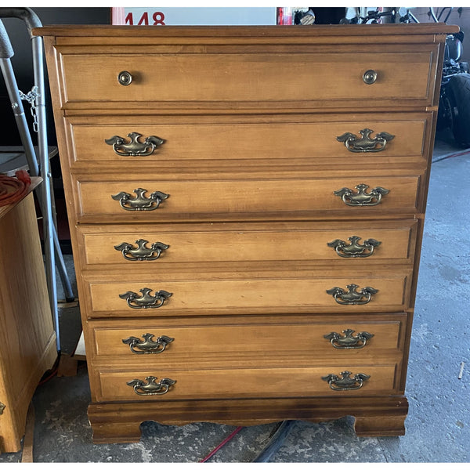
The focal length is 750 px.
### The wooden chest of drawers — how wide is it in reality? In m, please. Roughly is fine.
0.9 m.

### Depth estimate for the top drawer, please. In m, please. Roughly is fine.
1.7 m.

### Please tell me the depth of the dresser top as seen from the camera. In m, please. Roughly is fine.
1.6 m.

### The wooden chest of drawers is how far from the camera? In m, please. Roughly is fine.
1.8 m.

